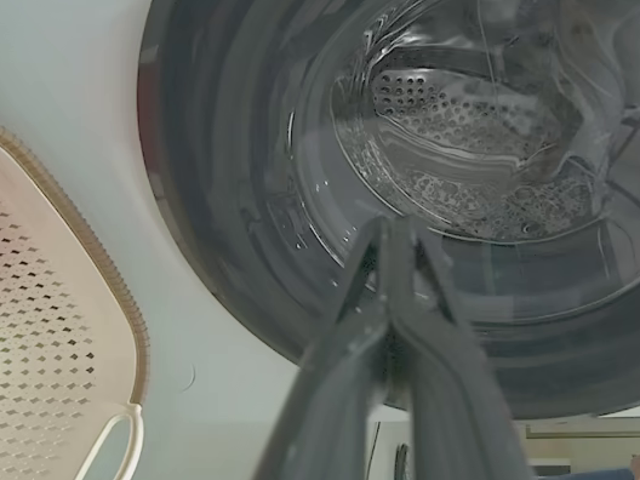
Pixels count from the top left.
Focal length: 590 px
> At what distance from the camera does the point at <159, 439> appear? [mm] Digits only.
702
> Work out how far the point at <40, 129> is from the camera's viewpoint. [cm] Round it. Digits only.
46
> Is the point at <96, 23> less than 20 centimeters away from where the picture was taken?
nope
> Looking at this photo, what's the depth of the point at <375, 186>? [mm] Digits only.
469
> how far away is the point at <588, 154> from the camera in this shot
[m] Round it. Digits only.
0.40
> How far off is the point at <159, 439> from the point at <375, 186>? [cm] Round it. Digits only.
42
